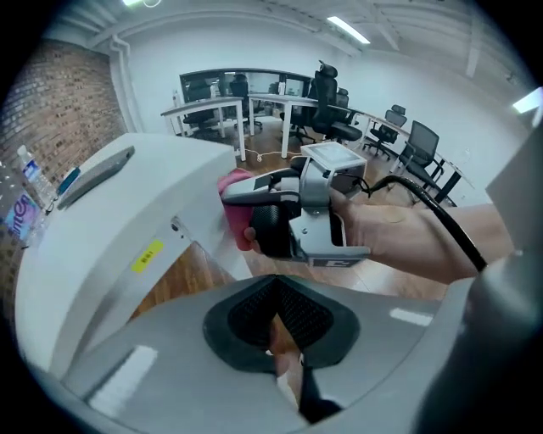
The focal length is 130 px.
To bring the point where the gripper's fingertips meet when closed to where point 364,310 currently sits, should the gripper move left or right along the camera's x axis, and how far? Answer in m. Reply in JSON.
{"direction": "right", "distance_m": 0.038}

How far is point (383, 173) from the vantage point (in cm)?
177.3

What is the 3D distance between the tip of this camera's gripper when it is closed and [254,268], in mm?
746

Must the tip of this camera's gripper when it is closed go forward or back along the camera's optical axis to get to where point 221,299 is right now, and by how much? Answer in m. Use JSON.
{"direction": "back", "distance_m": 0.046}

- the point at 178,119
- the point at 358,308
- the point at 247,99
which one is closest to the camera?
the point at 358,308

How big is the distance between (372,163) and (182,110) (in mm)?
2876

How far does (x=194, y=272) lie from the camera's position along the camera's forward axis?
2.363 ft

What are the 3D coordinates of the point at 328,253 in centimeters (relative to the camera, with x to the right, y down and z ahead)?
(4.8, 3.5, 10.5)

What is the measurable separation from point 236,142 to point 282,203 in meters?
2.288

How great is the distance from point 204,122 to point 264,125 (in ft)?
4.547

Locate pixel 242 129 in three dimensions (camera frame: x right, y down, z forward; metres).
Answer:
(-0.369, -0.979, 1.323)

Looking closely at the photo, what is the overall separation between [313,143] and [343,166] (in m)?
2.401

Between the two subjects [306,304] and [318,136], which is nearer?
[306,304]

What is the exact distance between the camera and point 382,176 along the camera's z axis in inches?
66.24

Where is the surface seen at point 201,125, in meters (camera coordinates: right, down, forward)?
(-1.503, -1.837, 2.159)

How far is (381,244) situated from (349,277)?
0.857 meters

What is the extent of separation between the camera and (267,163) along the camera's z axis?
160.6 centimetres

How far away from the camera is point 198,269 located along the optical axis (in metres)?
0.734

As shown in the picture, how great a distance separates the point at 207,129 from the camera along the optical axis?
2.299 meters

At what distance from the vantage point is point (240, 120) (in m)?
1.237

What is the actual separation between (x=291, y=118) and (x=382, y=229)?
2389 mm

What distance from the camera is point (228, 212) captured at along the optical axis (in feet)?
0.563

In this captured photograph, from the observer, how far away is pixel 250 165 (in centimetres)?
154.5

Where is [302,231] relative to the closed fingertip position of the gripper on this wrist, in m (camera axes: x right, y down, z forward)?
(0.020, -0.035, 0.012)

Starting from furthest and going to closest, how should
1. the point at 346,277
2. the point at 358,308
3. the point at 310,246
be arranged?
the point at 346,277
the point at 310,246
the point at 358,308

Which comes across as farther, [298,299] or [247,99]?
[247,99]

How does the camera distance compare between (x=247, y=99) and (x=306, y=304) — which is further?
(x=247, y=99)
